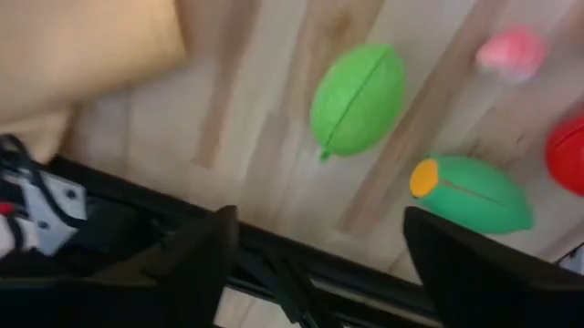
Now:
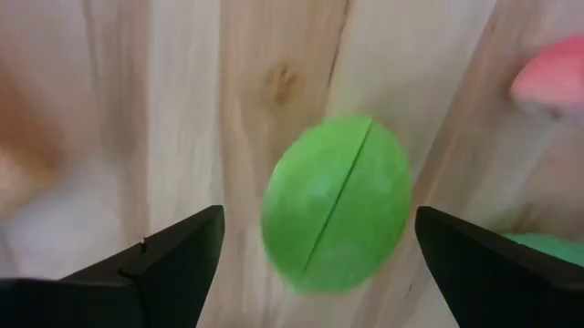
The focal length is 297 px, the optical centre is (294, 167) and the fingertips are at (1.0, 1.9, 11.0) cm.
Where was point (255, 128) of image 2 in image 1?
[317, 48]
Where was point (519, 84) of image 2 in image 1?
[480, 51]
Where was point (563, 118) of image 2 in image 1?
[499, 76]
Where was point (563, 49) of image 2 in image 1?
[505, 35]
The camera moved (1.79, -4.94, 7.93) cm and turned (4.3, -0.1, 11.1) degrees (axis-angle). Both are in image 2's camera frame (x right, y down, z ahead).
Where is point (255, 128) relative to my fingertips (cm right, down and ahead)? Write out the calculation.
Same point in image 1: (317, 48)
Lens distortion: small
Without the rotation = (317, 48) rotated by (-4.3, 0.1, -11.1) degrees = (296, 71)
Disparity in y = 71 - 128 = -57 px
Pixels from centre = 71 - 167 = -96 px
Depth = (focal length * move down - pixels from centre * move ahead) / disparity = (297 * (-4.94) - (-96) * 7.93) / (-57) = (-1467.18 - (-761.28)) / (-57) = -705.9 / (-57) = 12.4 cm
Right of the camera = (x - centre x) * depth / focal length = (255 - 294) * 12.4 / 297 = -1.6 cm
Down from the camera = (y - centre y) * depth / focal length = (128 - 167) * 12.4 / 297 = -1.6 cm
From the fingertips = (right, down, depth) - fingertips = (-1.6, -1.6, 12.4) - (1.0, 1.9, 11.0) = (-2.6, -3.5, 1.4) cm
Between the fingers? no
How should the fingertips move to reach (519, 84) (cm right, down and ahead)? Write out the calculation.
Same point in image 1: (480, 51)
Lens distortion: small
Without the rotation = (480, 51) rotated by (-4.3, 0.1, -11.1) degrees = (452, 43)
Disparity in x = 452 - 519 = -67 px
Pixels from centre = 452 - 294 = 158 px
Depth = (focal length * move right - pixels from centre * move ahead) / disparity = (297 * 1.79 - 158 * 7.93) / (-67) = (531.63 - 1252.94) / (-67) = -721.31 / (-67) = 10.8 cm
Right of the camera = (x - centre x) * depth / focal length = (519 - 294) * 10.8 / 297 = 8.2 cm
Down from the camera = (y - centre y) * depth / focal length = (84 - 167) * 10.8 / 297 = -3.0 cm
From the fingertips = (right, down, depth) - fingertips = (8.2, -3.0, 10.8) - (1.0, 1.9, 11.0) = (7.2, -4.9, -0.2) cm
Between the fingers? no
